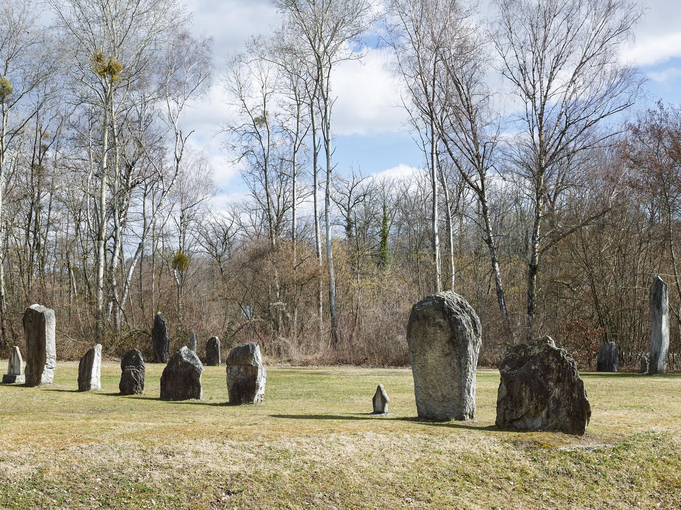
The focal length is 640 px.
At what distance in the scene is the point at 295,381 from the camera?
16770mm

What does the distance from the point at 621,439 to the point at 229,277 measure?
77.5 feet

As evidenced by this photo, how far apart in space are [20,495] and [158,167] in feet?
86.5

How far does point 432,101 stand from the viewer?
79.4 ft

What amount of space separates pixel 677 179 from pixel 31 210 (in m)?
26.3

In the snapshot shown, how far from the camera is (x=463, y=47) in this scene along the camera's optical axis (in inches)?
929

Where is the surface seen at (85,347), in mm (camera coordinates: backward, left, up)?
(-22890, 9169, -3312)

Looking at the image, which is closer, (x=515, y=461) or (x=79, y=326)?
(x=515, y=461)

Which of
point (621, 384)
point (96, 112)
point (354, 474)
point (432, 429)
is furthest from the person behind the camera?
point (96, 112)

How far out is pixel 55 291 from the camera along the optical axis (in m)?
24.7

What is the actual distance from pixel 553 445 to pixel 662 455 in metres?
1.44

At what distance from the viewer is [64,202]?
29558mm

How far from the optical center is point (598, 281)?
22.3m

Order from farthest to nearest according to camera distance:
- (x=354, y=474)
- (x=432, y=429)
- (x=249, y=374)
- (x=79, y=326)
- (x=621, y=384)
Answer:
(x=79, y=326) > (x=621, y=384) > (x=249, y=374) > (x=432, y=429) > (x=354, y=474)

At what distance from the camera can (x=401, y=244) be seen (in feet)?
147

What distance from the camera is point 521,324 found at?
22.4m

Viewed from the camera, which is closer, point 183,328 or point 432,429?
point 432,429

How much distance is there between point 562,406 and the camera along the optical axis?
8.52m

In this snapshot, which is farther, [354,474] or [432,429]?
[432,429]

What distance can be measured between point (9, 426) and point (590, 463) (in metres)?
7.59

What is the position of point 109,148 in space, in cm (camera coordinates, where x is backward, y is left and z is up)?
(-2797, 1013, 470)

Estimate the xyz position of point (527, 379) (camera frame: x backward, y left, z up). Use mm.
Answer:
(-8632, -2541, -1692)

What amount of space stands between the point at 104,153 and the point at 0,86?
15.9ft
